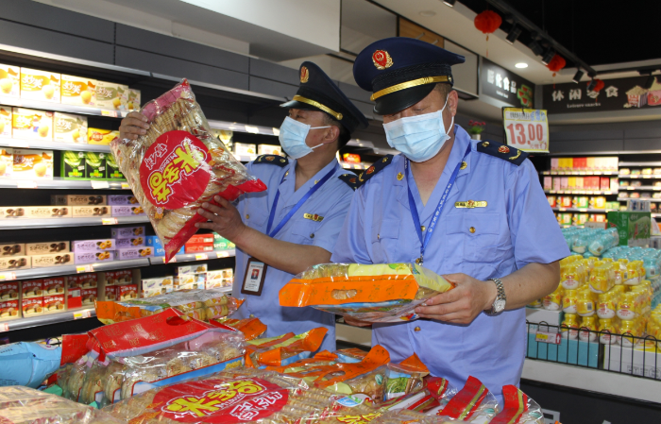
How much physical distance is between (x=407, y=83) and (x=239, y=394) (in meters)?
1.05

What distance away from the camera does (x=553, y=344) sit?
231 centimetres

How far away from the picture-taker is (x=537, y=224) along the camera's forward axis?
142cm

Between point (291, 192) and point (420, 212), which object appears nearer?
point (420, 212)

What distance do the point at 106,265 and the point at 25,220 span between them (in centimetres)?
69

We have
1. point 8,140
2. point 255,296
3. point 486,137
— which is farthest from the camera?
point 486,137

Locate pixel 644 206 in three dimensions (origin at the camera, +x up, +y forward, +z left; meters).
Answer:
(0.08, 6.42, -4.24)

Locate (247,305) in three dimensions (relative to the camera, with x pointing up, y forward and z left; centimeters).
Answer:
(-40, 202, 35)

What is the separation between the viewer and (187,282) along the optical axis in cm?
453

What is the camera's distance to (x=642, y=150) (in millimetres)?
10219

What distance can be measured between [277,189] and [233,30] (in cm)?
341

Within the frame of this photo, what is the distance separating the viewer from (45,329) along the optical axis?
4148 mm

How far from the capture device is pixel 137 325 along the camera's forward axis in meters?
1.17

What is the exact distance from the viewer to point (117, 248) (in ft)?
13.3

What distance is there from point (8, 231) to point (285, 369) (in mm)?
3779

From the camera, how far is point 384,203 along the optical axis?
1672 mm

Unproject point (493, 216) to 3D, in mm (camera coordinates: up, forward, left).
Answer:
(-15, 1483, -508)

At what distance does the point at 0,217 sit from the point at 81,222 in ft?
1.72

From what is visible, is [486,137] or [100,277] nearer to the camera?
[100,277]

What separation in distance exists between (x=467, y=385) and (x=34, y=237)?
412 centimetres

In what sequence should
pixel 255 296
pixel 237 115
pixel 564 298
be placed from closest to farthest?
pixel 255 296
pixel 564 298
pixel 237 115

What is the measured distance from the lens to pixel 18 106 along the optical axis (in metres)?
3.33

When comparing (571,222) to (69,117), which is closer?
(69,117)
